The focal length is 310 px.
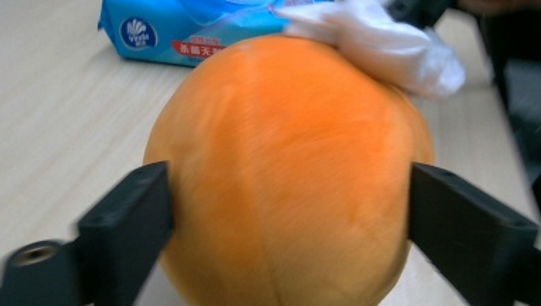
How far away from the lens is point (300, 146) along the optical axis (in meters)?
0.08

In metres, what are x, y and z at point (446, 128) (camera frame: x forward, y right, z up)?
(0.248, 0.140, 0.020)

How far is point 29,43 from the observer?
311 millimetres

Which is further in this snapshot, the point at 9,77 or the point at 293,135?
the point at 9,77

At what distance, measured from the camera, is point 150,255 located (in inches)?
2.88

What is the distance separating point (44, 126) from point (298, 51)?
230 mm

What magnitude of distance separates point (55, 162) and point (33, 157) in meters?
0.02

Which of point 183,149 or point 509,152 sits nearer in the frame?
point 183,149

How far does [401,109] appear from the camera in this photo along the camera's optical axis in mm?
100

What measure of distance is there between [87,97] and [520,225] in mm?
289

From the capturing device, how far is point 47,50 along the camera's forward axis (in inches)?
11.91

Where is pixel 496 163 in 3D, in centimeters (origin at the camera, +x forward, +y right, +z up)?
(22.5, 16.3, -0.8)

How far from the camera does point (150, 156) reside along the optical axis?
98 millimetres

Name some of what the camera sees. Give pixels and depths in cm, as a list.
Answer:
- white wipe [385, 46]: 9.9 cm
- orange plush ball [286, 186]: 7.8 cm

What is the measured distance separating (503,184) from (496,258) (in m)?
0.19

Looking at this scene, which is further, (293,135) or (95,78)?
(95,78)

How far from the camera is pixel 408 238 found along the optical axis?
0.297 feet

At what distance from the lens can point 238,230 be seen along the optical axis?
77 millimetres
